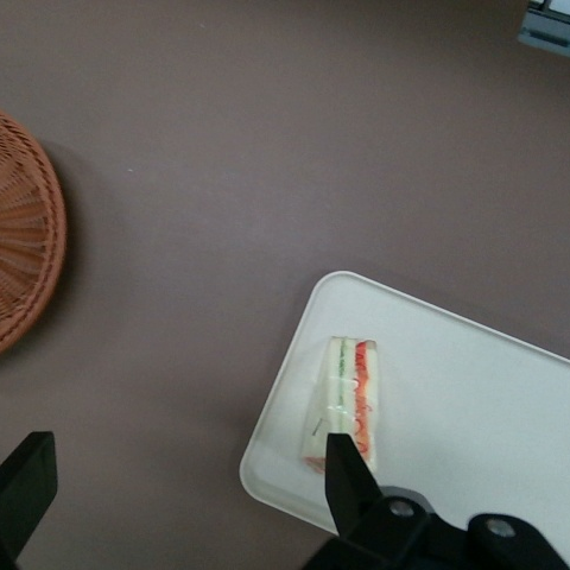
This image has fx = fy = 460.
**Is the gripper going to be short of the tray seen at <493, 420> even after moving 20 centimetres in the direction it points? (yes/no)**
Yes

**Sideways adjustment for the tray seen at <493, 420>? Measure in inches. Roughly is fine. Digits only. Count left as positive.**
-12

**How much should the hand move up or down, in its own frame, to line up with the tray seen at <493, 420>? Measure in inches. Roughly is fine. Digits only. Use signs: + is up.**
-5

